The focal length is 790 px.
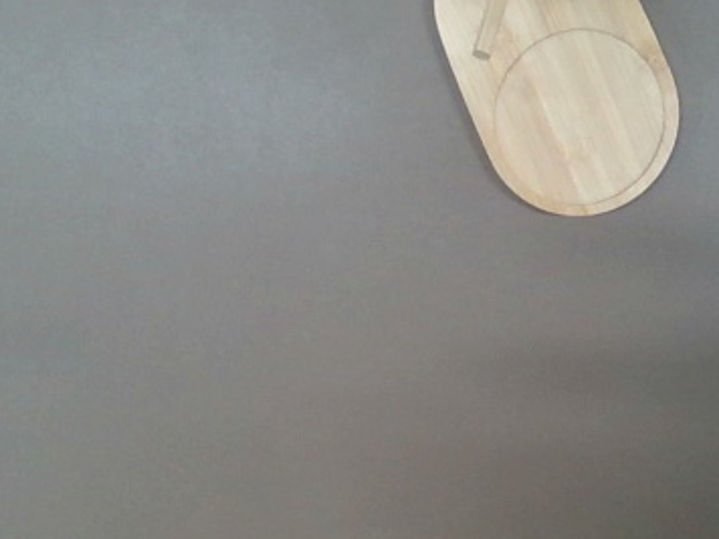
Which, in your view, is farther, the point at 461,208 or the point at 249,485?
the point at 249,485

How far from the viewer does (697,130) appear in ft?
1.78

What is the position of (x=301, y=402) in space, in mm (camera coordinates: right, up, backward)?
(-43, -103, -602)

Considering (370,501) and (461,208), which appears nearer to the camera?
(461,208)

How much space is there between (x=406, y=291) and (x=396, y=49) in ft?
0.57

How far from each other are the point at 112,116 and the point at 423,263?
9.84 inches

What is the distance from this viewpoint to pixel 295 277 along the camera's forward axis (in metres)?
0.59

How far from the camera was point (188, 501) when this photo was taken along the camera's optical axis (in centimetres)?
62.4

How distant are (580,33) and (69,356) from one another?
44.6 cm

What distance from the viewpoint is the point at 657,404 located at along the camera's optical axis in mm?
573

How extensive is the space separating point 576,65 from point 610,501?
0.33 metres

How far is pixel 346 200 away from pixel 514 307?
0.15 meters

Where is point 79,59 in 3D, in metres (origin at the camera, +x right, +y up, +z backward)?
(-0.199, 0.150, -0.586)

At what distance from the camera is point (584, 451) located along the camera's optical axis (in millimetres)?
584

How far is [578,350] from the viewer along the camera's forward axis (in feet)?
1.88

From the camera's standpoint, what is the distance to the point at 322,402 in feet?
1.97

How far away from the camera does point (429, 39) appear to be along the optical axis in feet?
1.83

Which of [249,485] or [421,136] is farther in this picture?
[249,485]

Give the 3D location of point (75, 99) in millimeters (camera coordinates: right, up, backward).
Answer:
(-204, 122, -590)

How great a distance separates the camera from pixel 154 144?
58.8 cm

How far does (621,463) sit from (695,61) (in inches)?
11.84
